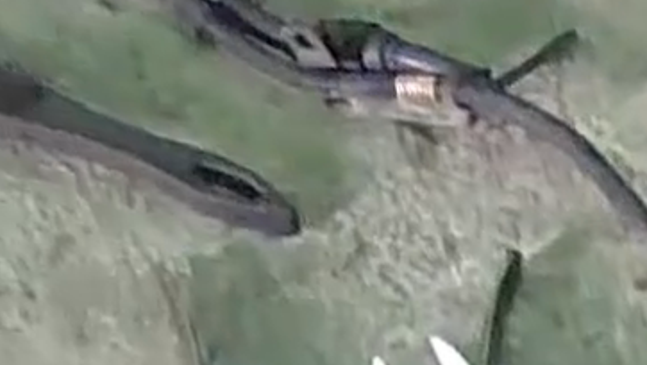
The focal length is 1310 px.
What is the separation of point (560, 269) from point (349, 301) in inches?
3.44

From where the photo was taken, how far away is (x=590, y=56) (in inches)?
23.81

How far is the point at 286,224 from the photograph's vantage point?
0.555 meters

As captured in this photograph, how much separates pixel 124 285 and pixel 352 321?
0.097m

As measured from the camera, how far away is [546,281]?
0.536 meters

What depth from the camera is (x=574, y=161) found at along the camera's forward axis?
0.549 metres

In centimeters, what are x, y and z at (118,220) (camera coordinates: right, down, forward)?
(-8.9, 1.7, 56.9)

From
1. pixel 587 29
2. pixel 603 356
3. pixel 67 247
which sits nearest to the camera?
pixel 603 356

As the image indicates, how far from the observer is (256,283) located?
21.41 inches

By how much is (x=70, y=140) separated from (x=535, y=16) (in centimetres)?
23.0

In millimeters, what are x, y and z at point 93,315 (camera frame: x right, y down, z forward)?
(-94, 54, 536)

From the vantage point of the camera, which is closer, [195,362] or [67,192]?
[195,362]

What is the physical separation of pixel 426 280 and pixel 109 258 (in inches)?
5.28

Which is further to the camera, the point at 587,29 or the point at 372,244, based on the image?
the point at 587,29

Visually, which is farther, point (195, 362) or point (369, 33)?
point (369, 33)

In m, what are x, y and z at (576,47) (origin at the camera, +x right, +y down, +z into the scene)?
(0.118, -0.063, 0.609)

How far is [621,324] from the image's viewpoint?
515mm

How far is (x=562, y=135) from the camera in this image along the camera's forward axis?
0.548 m

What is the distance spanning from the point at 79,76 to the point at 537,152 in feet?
0.732

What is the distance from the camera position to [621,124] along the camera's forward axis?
0.580 m

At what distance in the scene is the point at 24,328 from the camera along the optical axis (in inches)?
21.18

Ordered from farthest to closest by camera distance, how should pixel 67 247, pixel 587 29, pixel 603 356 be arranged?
pixel 587 29 → pixel 67 247 → pixel 603 356

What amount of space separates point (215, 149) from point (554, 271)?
0.155 metres
